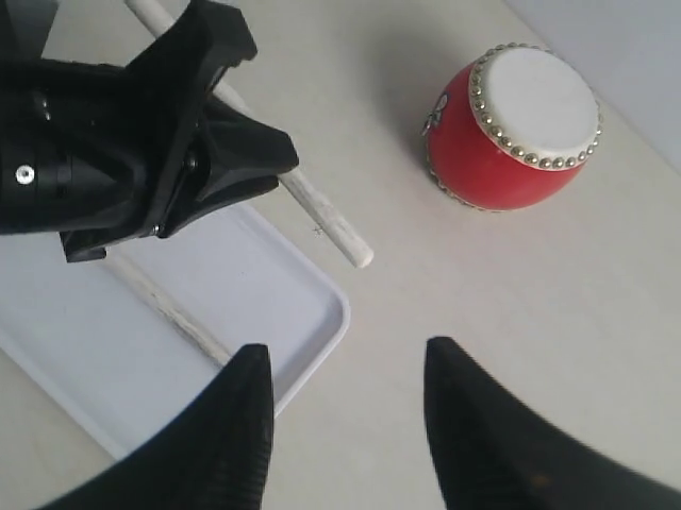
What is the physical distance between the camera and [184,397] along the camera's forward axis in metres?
0.38

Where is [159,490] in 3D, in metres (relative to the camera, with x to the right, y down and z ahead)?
(-0.022, 0.032, 0.065)

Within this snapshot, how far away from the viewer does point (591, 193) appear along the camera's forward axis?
0.55 m

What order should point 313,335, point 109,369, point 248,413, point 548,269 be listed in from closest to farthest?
point 248,413 → point 109,369 → point 313,335 → point 548,269

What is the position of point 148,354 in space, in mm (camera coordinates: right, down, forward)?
(-138, 87, 383)

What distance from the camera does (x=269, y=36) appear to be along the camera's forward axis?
517 millimetres

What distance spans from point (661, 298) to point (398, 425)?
0.31 metres

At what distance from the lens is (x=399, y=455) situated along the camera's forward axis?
0.40 m

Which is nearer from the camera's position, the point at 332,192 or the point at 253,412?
the point at 253,412

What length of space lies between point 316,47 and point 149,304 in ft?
0.98

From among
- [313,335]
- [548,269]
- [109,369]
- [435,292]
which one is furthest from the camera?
[548,269]

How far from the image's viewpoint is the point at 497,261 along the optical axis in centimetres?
49.0

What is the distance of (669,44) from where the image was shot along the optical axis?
52.4 centimetres

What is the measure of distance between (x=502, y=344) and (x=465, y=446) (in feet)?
1.30

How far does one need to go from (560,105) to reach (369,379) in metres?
0.27

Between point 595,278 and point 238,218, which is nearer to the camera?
point 238,218

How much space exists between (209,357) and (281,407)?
0.07 m

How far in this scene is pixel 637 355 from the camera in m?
0.49

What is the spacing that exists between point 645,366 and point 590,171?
0.20m

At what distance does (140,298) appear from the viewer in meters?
0.39

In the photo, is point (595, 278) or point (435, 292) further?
point (595, 278)

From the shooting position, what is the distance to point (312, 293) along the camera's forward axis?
43.0 centimetres

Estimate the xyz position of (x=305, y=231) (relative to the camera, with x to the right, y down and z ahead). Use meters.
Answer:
(-0.028, -0.003, 0.452)
